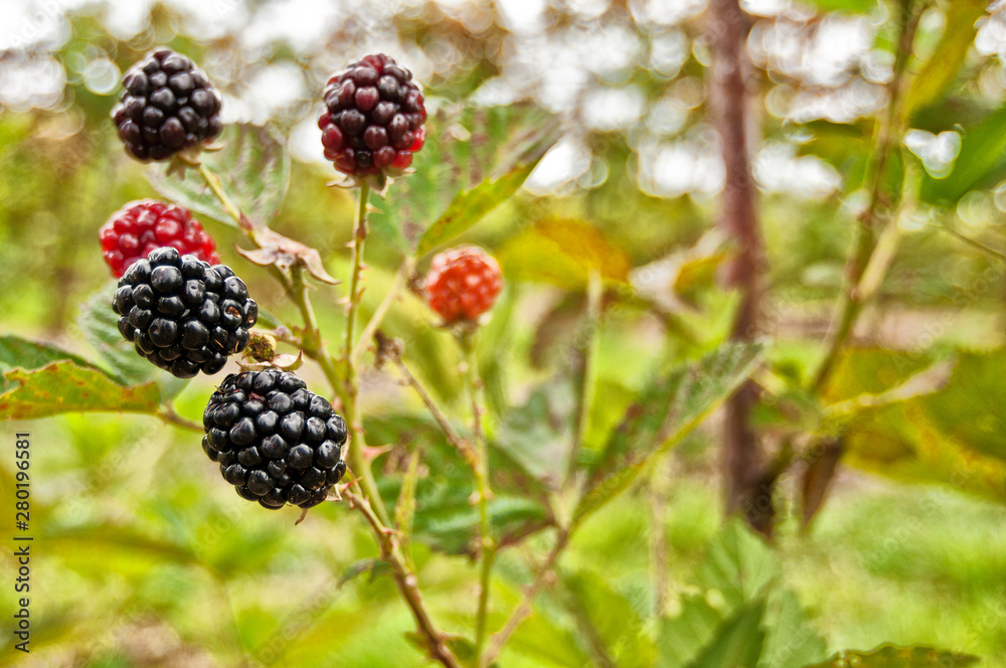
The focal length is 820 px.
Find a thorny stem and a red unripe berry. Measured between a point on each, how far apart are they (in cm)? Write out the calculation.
Thorny stem: pixel (350, 367), depth ~ 12.5 cm
Red unripe berry: pixel (372, 118), depth ~ 13.0 cm
Offset across the image ~ 4.0 cm
Depth offset = 13.0 - 12.5 = 0.5 cm
Distance = sqrt(offset across the image**2 + depth offset**2) = sqrt(4.0**2 + 0.5**2) = 4.0 cm
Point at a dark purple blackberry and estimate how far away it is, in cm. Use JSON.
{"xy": [275, 439], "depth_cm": 11.2}
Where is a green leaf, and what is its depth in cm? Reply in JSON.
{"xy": [462, 170], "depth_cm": 15.6}
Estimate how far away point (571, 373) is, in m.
0.180
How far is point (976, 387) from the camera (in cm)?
19.0
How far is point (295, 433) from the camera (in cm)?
11.3
